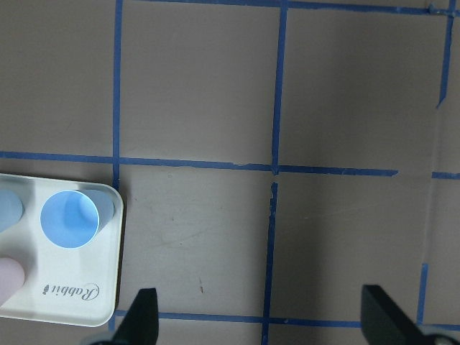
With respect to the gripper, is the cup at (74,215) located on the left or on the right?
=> Left
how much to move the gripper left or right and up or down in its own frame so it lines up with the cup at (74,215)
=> 9.7 inches to the left / 1.6 inches down
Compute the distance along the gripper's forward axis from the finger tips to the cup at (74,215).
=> 12.7 inches
